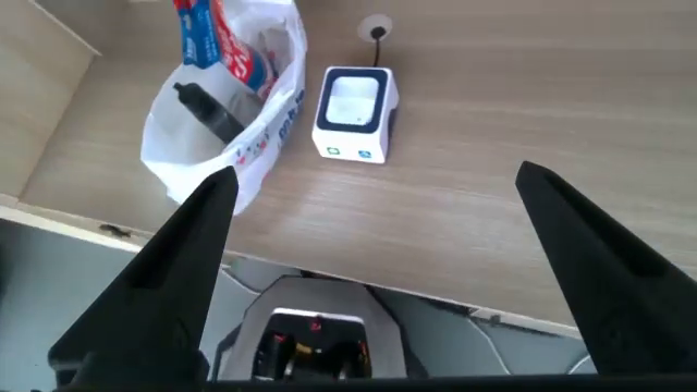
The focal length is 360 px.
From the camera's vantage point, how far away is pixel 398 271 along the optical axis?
16.94 inches

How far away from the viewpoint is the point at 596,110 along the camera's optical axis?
0.443 meters

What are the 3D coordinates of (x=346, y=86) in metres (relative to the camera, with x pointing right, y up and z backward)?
(-0.001, 0.141, -0.464)

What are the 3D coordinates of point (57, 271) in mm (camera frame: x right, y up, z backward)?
(-1210, -322, -1470)

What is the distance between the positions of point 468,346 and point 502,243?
0.750 m

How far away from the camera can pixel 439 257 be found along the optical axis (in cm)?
42.5

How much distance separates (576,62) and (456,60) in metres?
0.153

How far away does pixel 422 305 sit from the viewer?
107.1 cm

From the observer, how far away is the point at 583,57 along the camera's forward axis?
0.470 meters

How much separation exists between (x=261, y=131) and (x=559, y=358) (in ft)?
3.301

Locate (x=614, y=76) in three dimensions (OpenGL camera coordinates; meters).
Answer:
(0.340, 0.150, -0.452)

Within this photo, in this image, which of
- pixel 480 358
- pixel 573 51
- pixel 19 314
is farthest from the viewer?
pixel 19 314

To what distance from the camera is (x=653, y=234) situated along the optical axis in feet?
1.258

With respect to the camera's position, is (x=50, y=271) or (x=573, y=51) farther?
(x=50, y=271)

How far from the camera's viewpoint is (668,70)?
440 mm

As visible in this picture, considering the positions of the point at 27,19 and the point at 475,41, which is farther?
the point at 27,19

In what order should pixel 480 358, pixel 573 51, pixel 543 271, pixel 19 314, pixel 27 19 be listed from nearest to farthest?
pixel 543 271 < pixel 573 51 < pixel 27 19 < pixel 480 358 < pixel 19 314

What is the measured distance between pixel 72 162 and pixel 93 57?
0.787 feet

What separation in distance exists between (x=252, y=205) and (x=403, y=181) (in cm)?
21.4

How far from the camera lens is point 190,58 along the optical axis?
44.9 cm

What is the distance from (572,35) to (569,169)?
201 mm

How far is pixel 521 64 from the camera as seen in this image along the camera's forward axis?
1.596 feet

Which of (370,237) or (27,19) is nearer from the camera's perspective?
(370,237)
